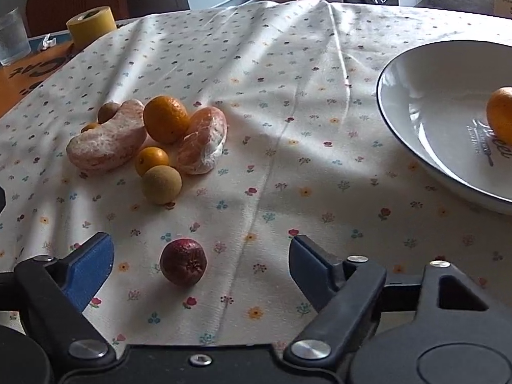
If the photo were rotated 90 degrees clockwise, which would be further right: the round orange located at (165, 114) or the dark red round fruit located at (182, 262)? the round orange
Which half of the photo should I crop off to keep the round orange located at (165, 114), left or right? right
